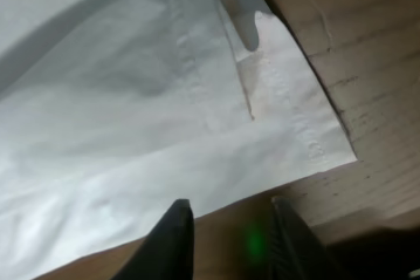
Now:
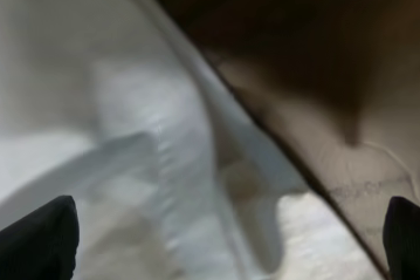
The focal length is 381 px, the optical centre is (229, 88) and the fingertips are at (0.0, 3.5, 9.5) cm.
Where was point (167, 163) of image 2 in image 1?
out of view
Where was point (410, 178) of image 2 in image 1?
[322, 19]
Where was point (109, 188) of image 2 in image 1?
[128, 9]
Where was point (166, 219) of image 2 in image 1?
[176, 24]
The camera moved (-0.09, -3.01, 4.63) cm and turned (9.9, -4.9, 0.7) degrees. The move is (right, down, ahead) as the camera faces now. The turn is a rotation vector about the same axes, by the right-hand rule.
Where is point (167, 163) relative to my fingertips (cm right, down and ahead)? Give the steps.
Same point in image 1: out of view, so can't triangulate
Depth by eye ≈ 11.8 cm
Right of the camera = (x − centre x) × depth ÷ focal length = (167 − 229) × 11.8 ÷ 381 = -1.9 cm
Down from the camera = (y − centre y) × depth ÷ focal length = (163 − 88) × 11.8 ÷ 381 = 2.3 cm
Offset = (right, down, depth) − fingertips = (-1.9, 2.3, 11.8) − (0.0, 3.5, 9.5) = (-1.9, -1.2, 2.3) cm
Would the fingertips close on that exact spot? no
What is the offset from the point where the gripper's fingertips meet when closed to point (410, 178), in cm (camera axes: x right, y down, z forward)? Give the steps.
Same point in image 1: (322, 19)
Lens distortion: small
Corrected for the turn = (322, 19) rotated by (-9.9, 4.9, -0.7) degrees = (355, 83)
Parallax in y = 83 − 178 = -95 px
Pixels from centre = 83 − 88 = -5 px
Depth = (focal length × move down − pixels from centre × move ahead) ÷ parallax = (381 × (-3.01) − (-5) × 4.63) ÷ (-95) = (-1146.81 − (-23.15)) ÷ (-95) = -1123.66 ÷ (-95) = 11.8 cm
Right of the camera = (x − centre x) × depth ÷ focal length = (410 − 229) × 11.8 ÷ 381 = 5.6 cm
Down from the camera = (y − centre y) × depth ÷ focal length = (178 − 88) × 11.8 ÷ 381 = 2.8 cm
Offset = (right, down, depth) − fingertips = (5.6, 2.8, 11.8) − (0.0, 3.5, 9.5) = (5.6, -0.7, 2.3) cm
Would the fingertips close on that exact spot? no
